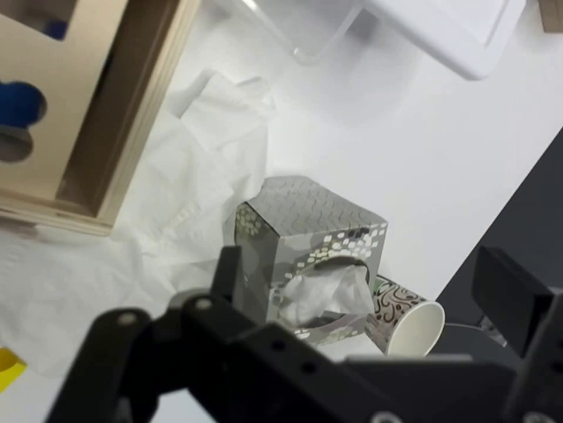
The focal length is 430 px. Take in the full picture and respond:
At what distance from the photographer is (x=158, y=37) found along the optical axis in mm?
210

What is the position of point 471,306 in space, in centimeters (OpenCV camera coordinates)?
(70.2, 35.0, 159.9)

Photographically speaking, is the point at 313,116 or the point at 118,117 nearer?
the point at 118,117

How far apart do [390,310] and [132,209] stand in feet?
0.975

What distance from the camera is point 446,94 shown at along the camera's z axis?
534 mm

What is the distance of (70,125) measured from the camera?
20.5cm

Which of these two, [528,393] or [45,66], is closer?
[528,393]

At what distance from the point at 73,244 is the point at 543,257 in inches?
62.16

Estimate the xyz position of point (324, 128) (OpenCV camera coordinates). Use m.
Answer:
(0.045, -0.087, 0.453)

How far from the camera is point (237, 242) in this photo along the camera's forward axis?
0.351m

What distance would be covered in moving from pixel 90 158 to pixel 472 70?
0.289m

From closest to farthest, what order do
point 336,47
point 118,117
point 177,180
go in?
point 118,117 < point 177,180 < point 336,47

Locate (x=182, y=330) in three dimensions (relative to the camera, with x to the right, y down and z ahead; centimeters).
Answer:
(-2.6, 3.1, 11.2)

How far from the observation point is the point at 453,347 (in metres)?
1.608

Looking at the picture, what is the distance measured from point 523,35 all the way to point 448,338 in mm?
1304

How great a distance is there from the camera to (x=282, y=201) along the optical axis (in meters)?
0.362

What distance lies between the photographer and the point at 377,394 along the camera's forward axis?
7.5 cm

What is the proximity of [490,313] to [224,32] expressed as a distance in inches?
12.11

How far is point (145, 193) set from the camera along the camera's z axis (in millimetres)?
312

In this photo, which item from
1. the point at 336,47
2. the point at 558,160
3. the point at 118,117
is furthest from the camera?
the point at 558,160

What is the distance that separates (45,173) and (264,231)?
15.5cm

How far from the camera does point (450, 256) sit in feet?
2.232
